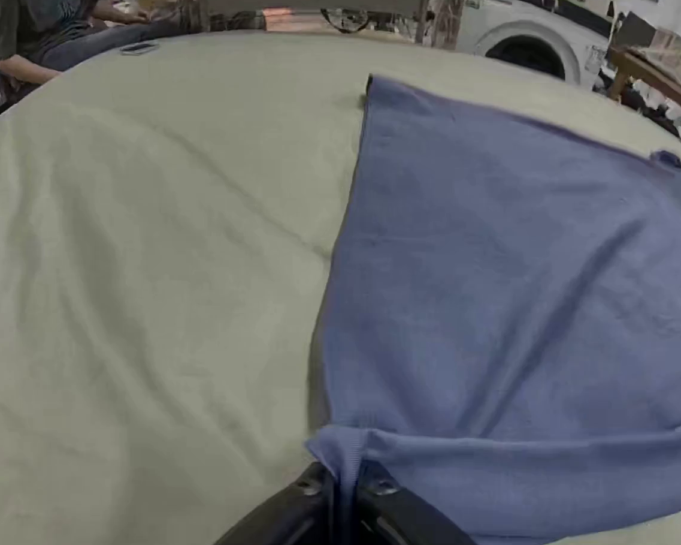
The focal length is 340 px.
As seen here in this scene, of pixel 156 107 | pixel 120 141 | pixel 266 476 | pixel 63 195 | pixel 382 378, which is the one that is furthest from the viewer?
pixel 156 107

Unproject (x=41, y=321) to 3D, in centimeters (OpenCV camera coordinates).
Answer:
(-17.2, 2.2, 14.6)

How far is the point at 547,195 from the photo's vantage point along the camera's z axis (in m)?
0.258

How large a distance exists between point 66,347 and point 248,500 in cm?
12.3

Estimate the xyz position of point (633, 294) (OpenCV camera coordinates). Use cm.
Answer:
(21.6, 0.8, 19.1)

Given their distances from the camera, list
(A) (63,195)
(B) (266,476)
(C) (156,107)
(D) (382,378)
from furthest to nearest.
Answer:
(C) (156,107)
(A) (63,195)
(D) (382,378)
(B) (266,476)

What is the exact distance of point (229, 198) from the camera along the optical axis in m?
0.216

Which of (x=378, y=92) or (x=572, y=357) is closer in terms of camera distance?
(x=572, y=357)

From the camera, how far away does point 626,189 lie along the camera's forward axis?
0.944ft

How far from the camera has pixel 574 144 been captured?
34.0 centimetres

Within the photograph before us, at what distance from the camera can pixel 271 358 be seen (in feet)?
0.486

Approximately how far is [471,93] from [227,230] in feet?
1.375

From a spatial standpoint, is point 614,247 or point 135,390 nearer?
point 135,390

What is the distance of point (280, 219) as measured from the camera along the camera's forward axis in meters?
0.205

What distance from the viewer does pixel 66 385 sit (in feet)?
0.414

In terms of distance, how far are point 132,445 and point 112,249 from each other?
12.2 cm

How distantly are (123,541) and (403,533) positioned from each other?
11.7cm

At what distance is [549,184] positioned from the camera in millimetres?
269

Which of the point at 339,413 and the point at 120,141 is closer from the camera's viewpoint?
the point at 339,413

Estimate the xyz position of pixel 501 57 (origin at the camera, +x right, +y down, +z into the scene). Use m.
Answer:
(0.581, -0.807, 1.019)

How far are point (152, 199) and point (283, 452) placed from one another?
189 mm

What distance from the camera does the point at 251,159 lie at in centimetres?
24.9

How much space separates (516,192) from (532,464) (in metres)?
0.215
